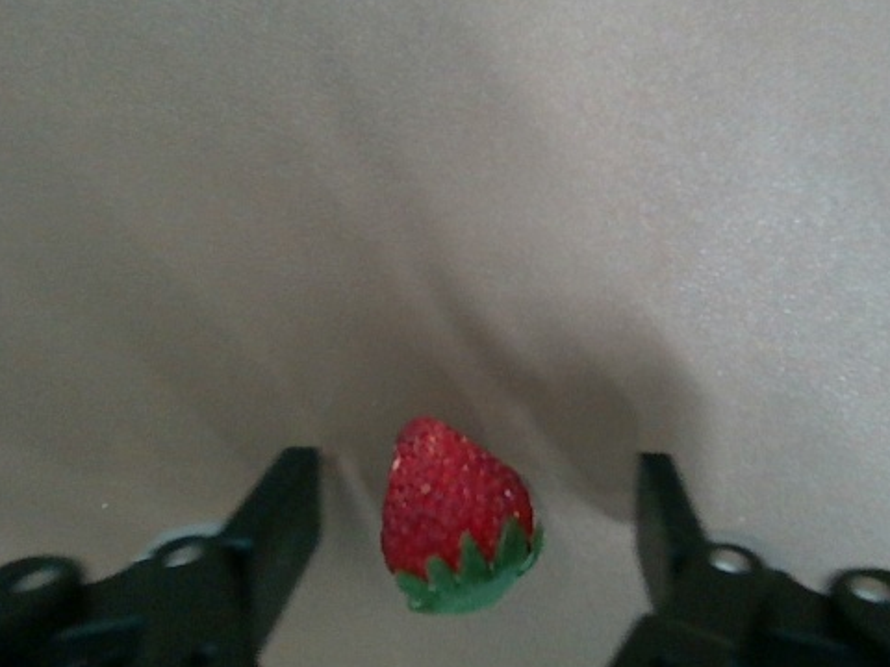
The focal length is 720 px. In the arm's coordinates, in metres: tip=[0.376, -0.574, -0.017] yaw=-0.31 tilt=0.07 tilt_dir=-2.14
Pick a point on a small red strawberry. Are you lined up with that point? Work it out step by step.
Small red strawberry: at (462, 538)
Going straight down, the gripper lands at: (478, 507)
Error right in the picture ≈ 0.000 m
Error up in the picture ≈ 0.012 m (measured in the arm's xy plane; from this camera angle, the point appears below the landing spot)
Picture right, in the arm's axes = (cos(yaw), sin(yaw)) = (cos(-0.31), sin(-0.31)) = (0.952, -0.305)
Picture up, in the arm's axes = (-sin(yaw), cos(yaw)) = (0.305, 0.952)
Move = error right × picture right + error up × picture up = 0.000 × (0.952, -0.305) + 0.012 × (0.305, 0.952) = (0.004, 0.011) m
Target = tip + move = (0.376, -0.574) + (0.004, 0.011) = (0.380, -0.563) m
Distance to move = √(0.004² + 0.011²) = 0.012 m
Lined up (within 0.02 m)? 0.012 < 0.02, so yes
